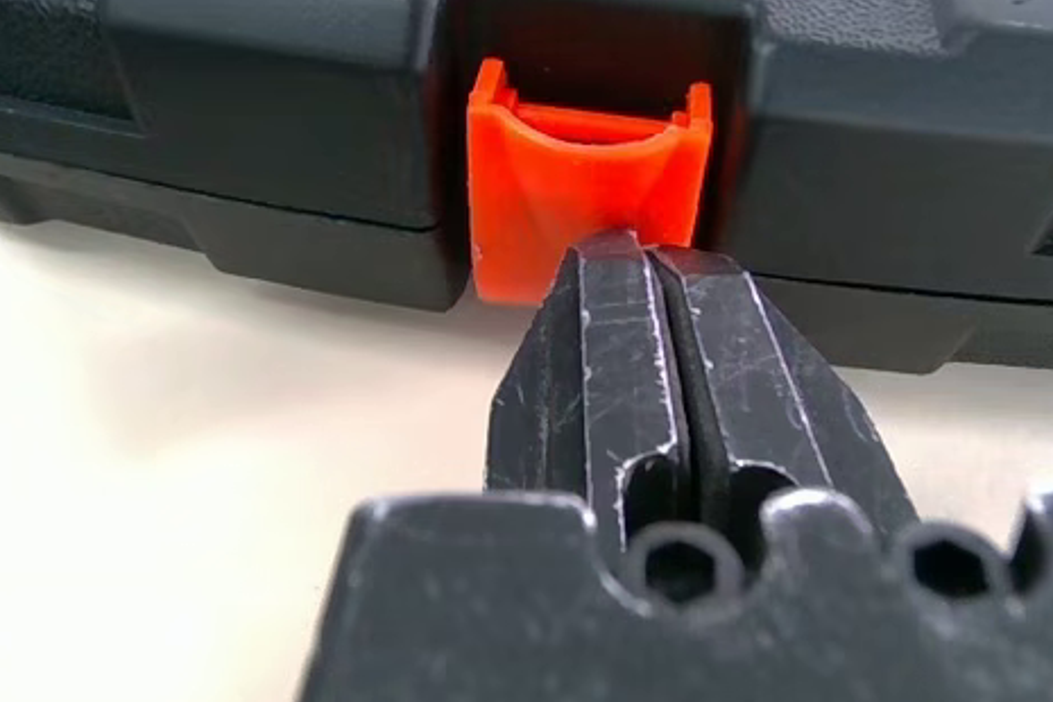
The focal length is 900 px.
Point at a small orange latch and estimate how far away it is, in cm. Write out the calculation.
Pixel: (587, 170)
Edge pixels: (467, 177), (698, 205)
Apparent span = √((698 - 467)² + (205 - 177)²) = 233 px
Real span ≈ 2.5 cm
Depth = focal length × real span / apparent span = 900 × 2.5 / 233 = 9.7 cm
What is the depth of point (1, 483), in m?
0.125
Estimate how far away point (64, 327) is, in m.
0.142
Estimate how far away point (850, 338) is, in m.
0.124
